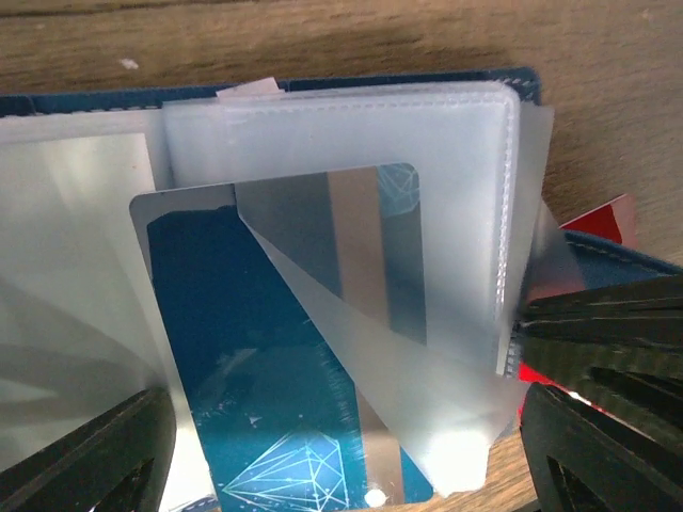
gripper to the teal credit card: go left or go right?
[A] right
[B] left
[B]
